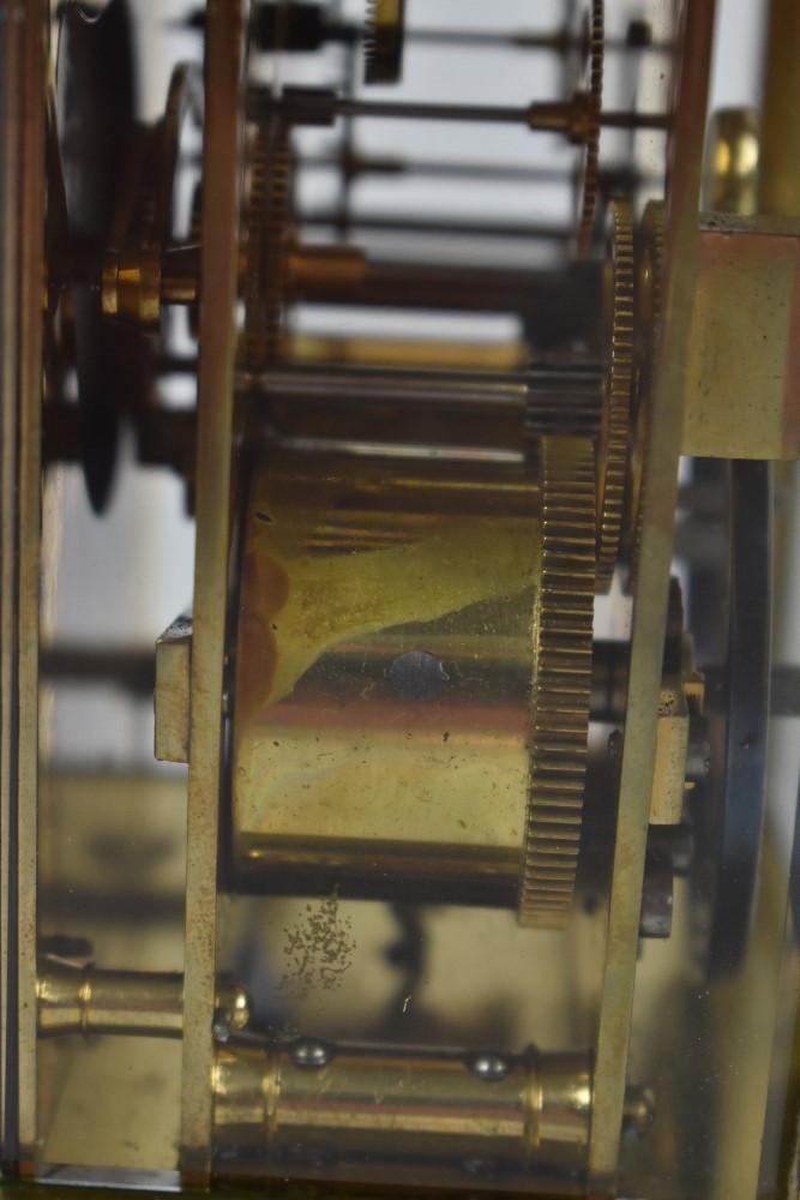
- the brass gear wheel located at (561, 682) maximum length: 4 centimetres
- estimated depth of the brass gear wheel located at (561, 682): 18 centimetres
